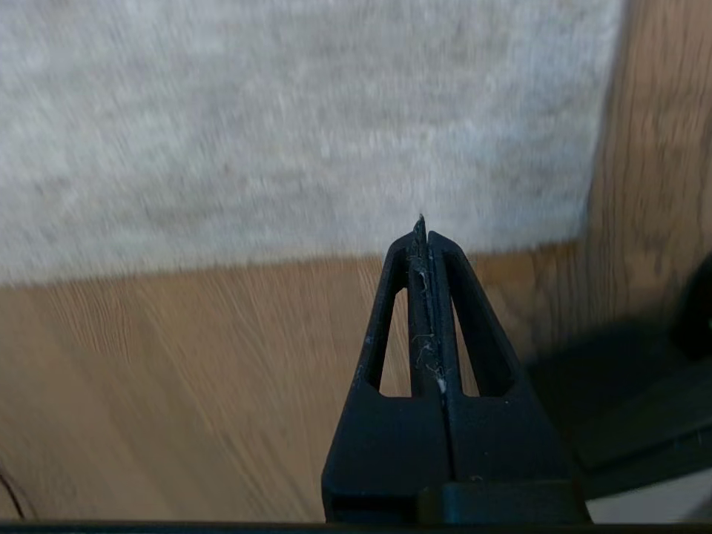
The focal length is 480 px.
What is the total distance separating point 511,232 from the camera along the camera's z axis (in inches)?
18.19

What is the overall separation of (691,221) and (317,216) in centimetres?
37.8

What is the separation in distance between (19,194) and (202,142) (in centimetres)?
21.2

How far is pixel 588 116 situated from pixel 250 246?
1.131 ft

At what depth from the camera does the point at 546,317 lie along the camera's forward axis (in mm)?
544

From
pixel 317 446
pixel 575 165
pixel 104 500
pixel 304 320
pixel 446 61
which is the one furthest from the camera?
pixel 104 500

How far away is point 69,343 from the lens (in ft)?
2.053

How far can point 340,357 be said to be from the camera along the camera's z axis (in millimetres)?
599

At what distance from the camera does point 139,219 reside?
0.499 meters

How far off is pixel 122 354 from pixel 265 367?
18.4cm

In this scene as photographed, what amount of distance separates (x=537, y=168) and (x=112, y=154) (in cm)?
39.6

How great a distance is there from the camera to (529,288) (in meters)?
0.523

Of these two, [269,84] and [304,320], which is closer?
[269,84]

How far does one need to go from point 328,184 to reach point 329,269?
0.349 feet

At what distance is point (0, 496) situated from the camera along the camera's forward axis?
0.835 meters

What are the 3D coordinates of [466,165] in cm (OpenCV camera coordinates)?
(10.1, -9.3, 43.3)

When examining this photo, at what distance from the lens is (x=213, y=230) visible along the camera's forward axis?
0.498m

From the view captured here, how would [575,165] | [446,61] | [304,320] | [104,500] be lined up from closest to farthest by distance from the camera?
[446,61], [575,165], [304,320], [104,500]

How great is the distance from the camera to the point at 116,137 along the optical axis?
1.482 feet

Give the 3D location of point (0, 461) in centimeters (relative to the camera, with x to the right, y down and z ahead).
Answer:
(-56.1, 30.9, 77.8)

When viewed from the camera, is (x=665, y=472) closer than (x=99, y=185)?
Yes

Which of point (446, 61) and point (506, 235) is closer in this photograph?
point (446, 61)

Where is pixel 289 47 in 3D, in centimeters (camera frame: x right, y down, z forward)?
(-5.4, -17.9, 39.5)
